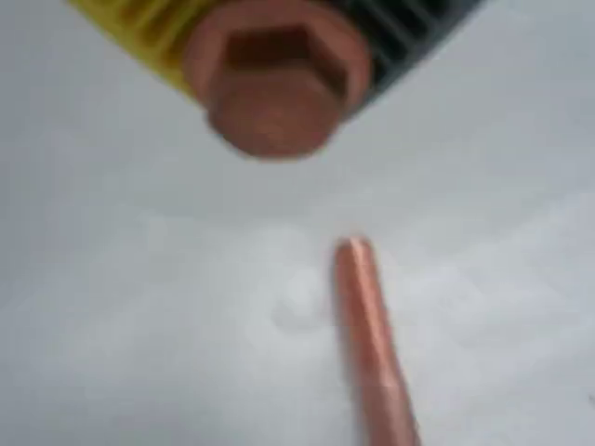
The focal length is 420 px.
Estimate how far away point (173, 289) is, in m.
0.211
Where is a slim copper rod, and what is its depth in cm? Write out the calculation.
Pixel: (372, 345)
Edge pixels: (344, 351), (393, 339)
Apparent size = √((393 - 344)² + (351 - 339)²) = 50 px
Actual size ≈ 2.4 cm
Distance = focal length × actual size / apparent size = 420 × 2.4 / 50 = 20.2 cm
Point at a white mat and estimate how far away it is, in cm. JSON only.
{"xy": [112, 325], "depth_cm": 21.9}
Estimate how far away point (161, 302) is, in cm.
21.3
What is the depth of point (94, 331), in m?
0.221
